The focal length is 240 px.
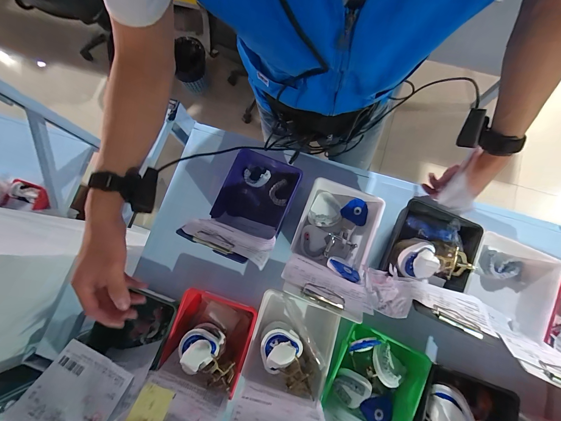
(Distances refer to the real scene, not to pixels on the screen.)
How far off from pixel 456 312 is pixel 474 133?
1.046ft

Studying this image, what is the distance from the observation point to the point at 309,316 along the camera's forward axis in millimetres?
533

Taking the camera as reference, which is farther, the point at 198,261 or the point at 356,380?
the point at 198,261

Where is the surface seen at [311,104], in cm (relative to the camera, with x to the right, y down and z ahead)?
(6.2, -21.0, 48.3)

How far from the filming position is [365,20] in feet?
0.79

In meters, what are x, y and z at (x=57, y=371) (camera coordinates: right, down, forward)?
(-0.366, 0.265, 0.401)

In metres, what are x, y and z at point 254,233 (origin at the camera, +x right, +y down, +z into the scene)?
(-0.059, 0.054, 0.561)

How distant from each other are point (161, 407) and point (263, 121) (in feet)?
2.19

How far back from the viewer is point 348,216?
0.53m

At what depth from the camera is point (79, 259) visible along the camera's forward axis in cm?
31.9

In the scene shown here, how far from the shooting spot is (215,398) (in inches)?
17.65

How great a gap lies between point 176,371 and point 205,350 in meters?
0.09

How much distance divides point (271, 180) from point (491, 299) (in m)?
0.55

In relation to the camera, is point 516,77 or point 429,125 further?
point 429,125

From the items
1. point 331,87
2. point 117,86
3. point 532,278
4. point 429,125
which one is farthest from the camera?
point 429,125

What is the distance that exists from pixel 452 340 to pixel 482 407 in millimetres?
113

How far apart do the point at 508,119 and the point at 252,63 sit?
1.472 feet

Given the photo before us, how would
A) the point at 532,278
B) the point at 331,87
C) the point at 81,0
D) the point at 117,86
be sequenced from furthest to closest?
the point at 81,0, the point at 532,278, the point at 331,87, the point at 117,86

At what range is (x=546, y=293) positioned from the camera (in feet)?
1.53

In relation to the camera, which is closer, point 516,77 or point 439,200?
point 516,77

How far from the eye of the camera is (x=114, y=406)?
373mm

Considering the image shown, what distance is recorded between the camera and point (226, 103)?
149.9 cm

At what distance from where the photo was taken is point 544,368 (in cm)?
32.7
